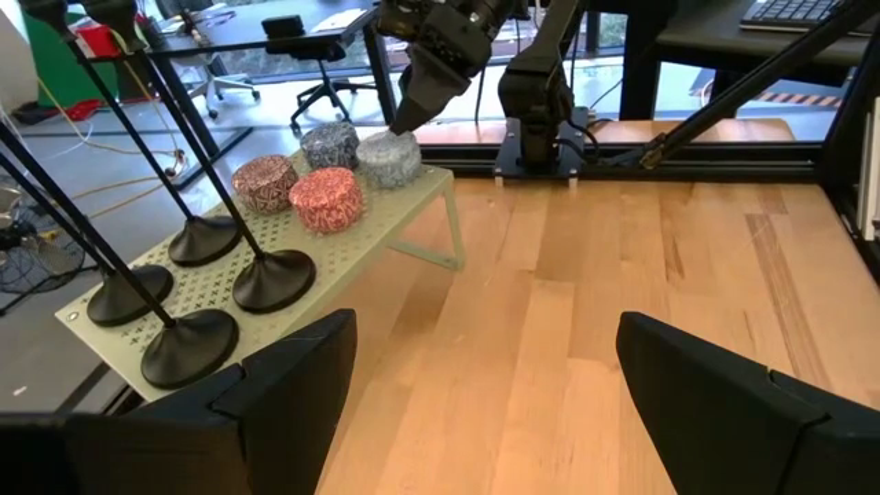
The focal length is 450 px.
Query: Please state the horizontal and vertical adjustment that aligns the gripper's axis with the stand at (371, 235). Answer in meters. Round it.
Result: Shift 0.08 m to the left and 0.07 m down.
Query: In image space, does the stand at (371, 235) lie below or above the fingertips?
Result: The stand at (371, 235) appears above the fingertips in the image.
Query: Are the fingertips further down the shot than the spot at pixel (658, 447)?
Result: No.
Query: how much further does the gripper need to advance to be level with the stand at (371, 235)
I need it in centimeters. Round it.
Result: The stand at (371, 235): 29 cm.
